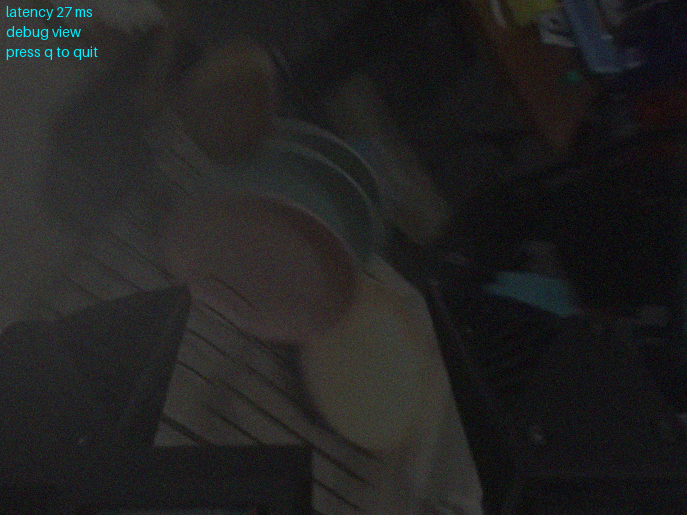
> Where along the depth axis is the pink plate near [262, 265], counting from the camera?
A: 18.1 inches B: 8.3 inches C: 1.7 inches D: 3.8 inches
A
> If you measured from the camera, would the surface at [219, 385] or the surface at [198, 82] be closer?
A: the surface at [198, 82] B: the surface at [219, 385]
A
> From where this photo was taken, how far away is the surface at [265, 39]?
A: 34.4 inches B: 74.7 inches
B
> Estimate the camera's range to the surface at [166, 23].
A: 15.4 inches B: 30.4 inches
A
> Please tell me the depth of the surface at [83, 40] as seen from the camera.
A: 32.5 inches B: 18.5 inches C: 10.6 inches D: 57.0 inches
B
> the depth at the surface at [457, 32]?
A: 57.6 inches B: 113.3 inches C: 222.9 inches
B
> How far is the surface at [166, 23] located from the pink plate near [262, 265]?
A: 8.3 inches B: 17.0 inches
A
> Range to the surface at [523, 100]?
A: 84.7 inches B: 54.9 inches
B
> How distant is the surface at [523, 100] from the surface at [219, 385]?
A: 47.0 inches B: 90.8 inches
A
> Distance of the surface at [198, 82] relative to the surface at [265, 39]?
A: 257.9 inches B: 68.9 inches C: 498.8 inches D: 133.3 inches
B
